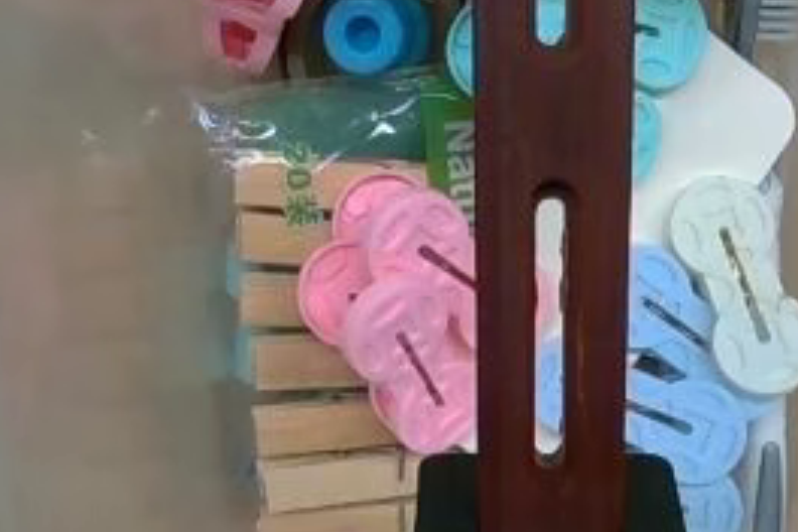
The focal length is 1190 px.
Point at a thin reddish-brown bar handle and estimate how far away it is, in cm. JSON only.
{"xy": [551, 104], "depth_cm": 14.7}
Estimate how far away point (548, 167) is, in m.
0.148
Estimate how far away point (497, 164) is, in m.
0.148
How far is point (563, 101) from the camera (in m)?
0.147
